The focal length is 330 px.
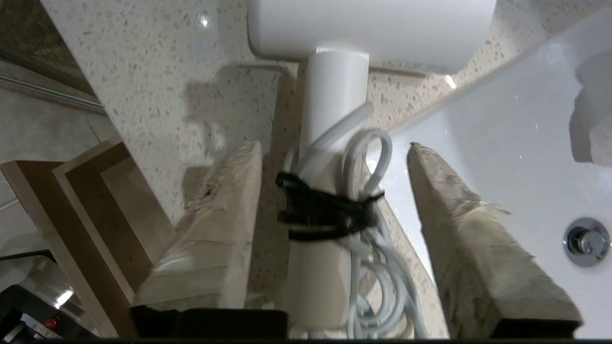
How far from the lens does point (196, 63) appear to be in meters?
0.238

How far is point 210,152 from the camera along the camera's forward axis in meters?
0.235

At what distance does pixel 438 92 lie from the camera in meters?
0.247

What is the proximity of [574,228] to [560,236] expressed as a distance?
0.022 metres

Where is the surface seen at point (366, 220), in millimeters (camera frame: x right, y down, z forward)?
(32, 26, 179)

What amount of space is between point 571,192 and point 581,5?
9.43 inches

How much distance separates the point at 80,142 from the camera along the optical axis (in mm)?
976

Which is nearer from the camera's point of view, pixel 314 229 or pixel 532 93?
pixel 314 229

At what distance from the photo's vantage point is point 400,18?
0.185 meters

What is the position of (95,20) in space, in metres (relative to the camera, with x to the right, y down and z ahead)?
(-0.150, -0.108, 0.234)

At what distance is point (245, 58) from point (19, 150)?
1.073 meters

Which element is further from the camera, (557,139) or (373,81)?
(557,139)

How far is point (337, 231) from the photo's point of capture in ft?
0.570

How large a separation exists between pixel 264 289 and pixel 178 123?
13.2 centimetres

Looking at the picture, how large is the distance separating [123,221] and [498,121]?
29.84 inches

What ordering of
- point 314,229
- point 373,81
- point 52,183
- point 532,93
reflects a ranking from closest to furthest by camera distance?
point 314,229
point 373,81
point 532,93
point 52,183

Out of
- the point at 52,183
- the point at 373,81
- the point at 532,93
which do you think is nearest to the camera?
the point at 373,81

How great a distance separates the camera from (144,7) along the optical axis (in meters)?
0.238

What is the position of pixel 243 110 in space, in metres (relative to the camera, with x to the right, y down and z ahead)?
(-0.045, -0.044, 0.238)

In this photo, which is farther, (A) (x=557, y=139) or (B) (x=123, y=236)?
(B) (x=123, y=236)

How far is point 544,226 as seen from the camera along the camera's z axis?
16.08 inches

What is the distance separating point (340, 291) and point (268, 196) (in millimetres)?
88

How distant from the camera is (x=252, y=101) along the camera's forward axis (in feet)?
0.784
